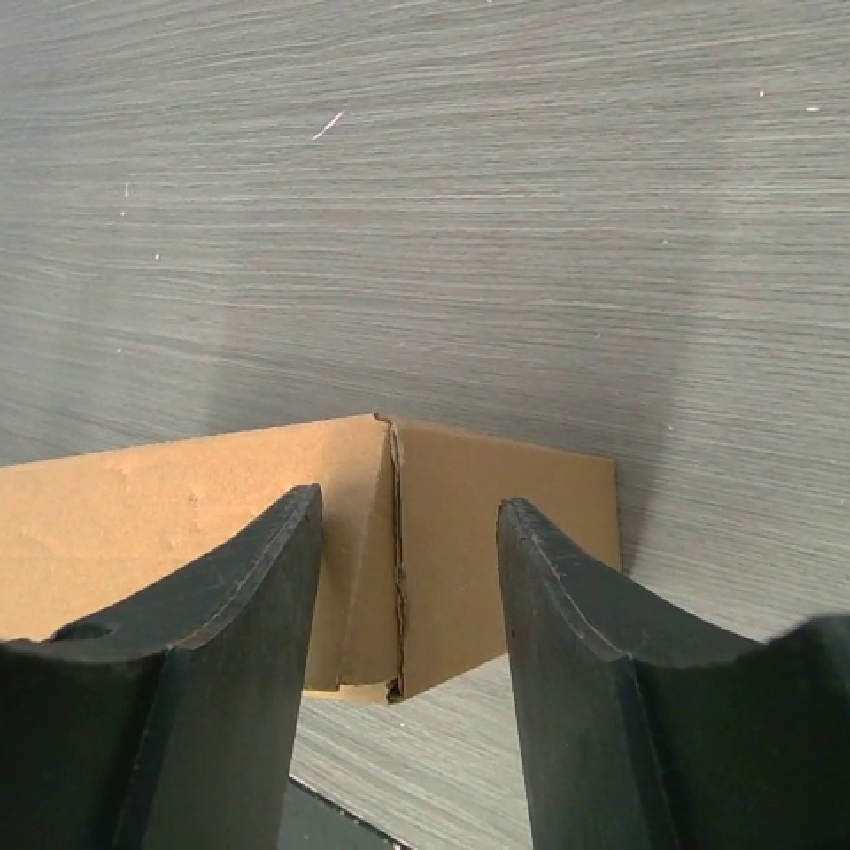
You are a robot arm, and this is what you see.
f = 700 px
<question>What's the distance from my viewpoint to the cardboard at <15, 549>?</question>
<answer>20.7 centimeters</answer>
<question>How far does the cardboard at <15, 549> sit to either side of the jaws?</question>
<answer>left by 12.0 centimeters</answer>
